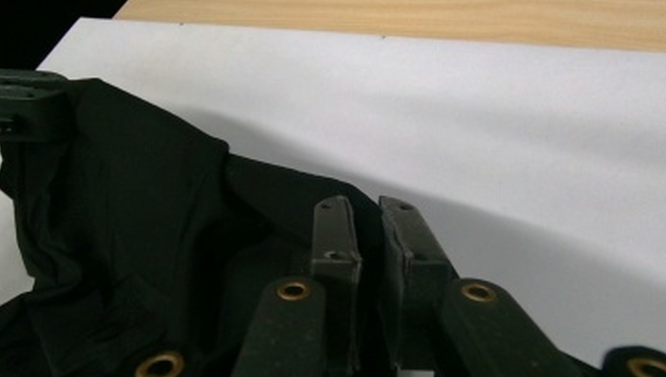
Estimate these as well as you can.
- which is deeper the spot at (516,178) or the spot at (53,339)
Reply in plain English.
- Probably the spot at (53,339).
- Of the two, the cloth at pixel (137,218) and the spot at (411,289), which one is farther back? Reply in plain English.
- The cloth at pixel (137,218) lies farther out.
- How far back from the lens is the spot at (628,290) (inches)? Reply in plain English.
- Depth: 4.7 inches.
- Estimate how far the spot at (628,290) lies from the cloth at pixel (137,218) in the physical scene. I need it in inches. Reply in plain English.
- Estimated: 7.5 inches.
